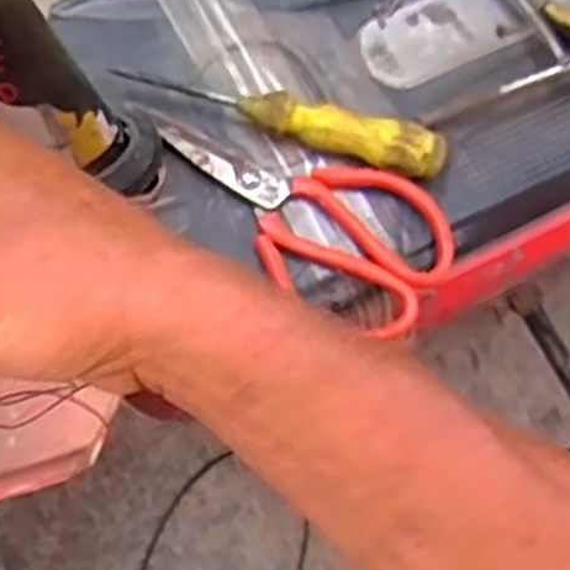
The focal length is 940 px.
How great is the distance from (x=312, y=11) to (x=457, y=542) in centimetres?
41.3

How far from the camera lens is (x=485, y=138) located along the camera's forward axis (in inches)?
22.79

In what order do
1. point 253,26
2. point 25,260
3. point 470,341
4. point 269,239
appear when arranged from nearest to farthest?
1. point 25,260
2. point 269,239
3. point 253,26
4. point 470,341

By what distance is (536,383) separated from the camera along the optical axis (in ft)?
2.926

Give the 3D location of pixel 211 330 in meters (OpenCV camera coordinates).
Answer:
(-0.020, 0.012, 0.258)

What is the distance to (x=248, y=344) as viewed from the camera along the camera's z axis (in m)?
0.260

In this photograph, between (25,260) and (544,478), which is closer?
(25,260)

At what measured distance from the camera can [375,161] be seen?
54.6 centimetres

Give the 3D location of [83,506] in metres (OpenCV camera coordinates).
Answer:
(-0.185, 0.203, 0.860)

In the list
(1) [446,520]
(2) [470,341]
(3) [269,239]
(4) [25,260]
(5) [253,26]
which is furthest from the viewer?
(2) [470,341]

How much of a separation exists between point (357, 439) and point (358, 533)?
0.119ft

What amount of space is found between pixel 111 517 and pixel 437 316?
0.421m

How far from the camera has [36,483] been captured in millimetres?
512

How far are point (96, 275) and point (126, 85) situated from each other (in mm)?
343

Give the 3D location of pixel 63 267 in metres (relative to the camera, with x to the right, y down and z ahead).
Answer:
(-0.059, -0.005, 0.249)

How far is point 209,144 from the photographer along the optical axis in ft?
1.813

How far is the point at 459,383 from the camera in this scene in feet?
2.970

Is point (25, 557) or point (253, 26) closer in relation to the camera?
point (253, 26)

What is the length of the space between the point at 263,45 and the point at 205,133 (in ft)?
0.251

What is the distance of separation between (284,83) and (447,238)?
0.140m

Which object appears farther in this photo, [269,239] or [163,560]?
[163,560]

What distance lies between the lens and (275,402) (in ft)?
0.878

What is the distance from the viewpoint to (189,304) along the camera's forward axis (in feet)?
0.839
